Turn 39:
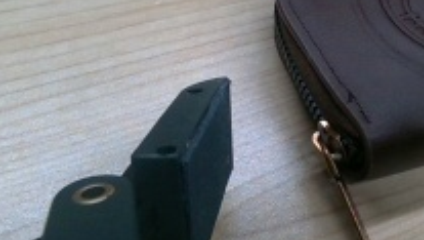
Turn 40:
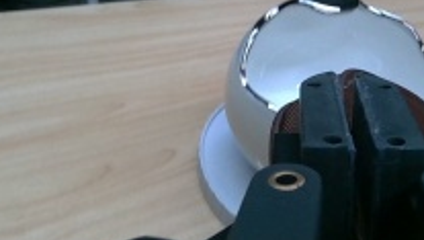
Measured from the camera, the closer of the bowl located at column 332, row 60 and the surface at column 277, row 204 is the surface at column 277, row 204.
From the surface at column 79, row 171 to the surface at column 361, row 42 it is 8 inches.
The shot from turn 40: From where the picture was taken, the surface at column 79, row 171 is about 12 inches away.
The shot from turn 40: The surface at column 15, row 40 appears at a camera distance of 17 inches.
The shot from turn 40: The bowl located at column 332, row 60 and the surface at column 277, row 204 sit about 10 inches from each other.
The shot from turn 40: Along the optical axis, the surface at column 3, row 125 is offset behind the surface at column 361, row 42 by 2 inches.
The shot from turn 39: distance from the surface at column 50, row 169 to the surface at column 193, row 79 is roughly 2 inches
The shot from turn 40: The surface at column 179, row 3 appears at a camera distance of 20 inches.
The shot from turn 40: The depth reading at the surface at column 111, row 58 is 16 inches.
